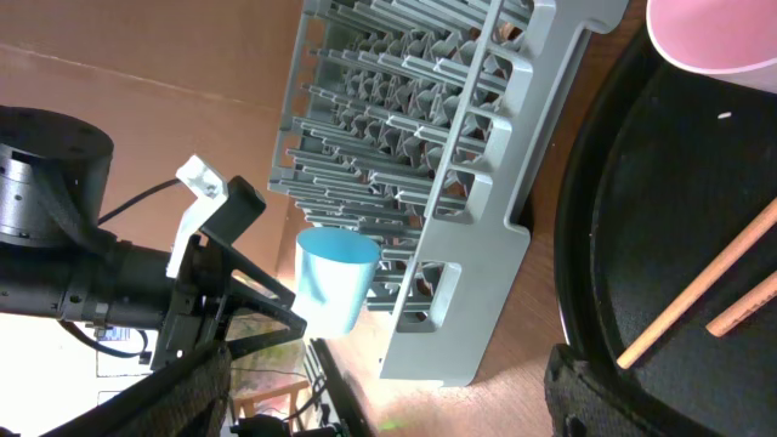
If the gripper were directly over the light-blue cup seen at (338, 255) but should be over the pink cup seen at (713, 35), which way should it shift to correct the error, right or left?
right
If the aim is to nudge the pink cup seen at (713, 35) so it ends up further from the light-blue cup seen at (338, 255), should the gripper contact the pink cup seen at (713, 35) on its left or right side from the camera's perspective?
left
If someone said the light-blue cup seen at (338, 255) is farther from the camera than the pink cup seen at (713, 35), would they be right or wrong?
right
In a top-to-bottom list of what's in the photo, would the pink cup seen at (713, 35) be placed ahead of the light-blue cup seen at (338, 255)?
yes
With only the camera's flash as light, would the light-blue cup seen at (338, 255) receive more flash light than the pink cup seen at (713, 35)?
no
